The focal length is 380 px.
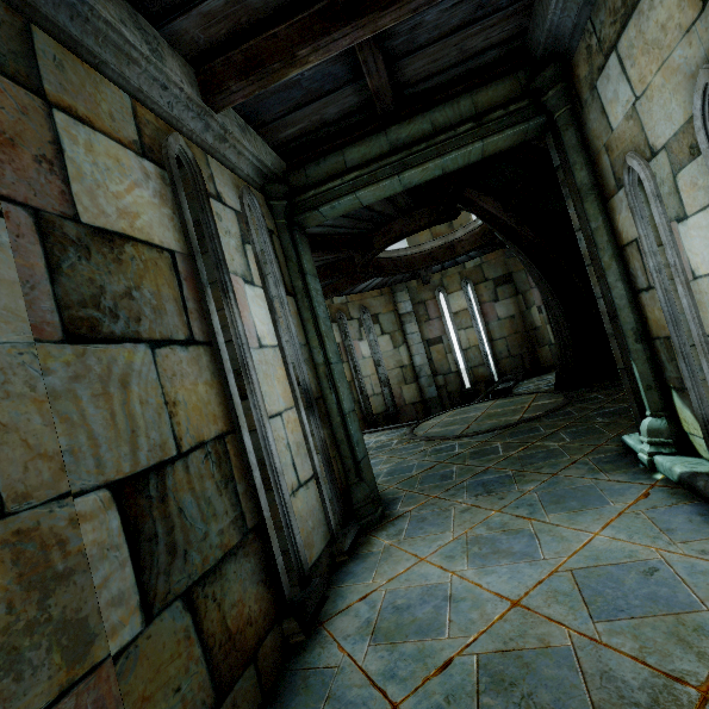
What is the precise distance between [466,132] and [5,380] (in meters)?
4.27

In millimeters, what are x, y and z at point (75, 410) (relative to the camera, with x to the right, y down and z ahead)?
(-1184, 238, 1652)

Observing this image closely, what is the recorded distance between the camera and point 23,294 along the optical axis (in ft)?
5.20

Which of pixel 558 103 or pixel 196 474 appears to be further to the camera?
pixel 558 103

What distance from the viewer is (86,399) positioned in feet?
5.61

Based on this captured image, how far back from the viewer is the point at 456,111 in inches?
157

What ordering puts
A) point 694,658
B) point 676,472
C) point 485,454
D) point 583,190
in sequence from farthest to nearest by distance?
1. point 485,454
2. point 583,190
3. point 676,472
4. point 694,658

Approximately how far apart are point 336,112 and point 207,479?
3.88m

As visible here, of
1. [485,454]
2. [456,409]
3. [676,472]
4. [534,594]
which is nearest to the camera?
[534,594]

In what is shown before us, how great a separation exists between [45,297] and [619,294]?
4313mm

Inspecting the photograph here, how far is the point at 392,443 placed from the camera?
800 centimetres

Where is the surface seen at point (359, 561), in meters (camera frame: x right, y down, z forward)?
(0.05, 1.86, 3.43)

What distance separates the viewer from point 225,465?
2441mm

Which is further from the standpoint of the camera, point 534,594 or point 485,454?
point 485,454

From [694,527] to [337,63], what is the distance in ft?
15.2

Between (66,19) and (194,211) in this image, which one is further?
(194,211)

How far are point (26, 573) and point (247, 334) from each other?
2.03 m

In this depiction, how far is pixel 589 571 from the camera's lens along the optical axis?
2.42 m

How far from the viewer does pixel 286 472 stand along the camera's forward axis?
3100 millimetres

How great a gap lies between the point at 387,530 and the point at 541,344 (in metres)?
9.95

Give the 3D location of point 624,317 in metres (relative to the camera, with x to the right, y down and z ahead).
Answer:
(2.59, -0.35, 3.58)

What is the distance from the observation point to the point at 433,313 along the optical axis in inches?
506

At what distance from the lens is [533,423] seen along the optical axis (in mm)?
6379
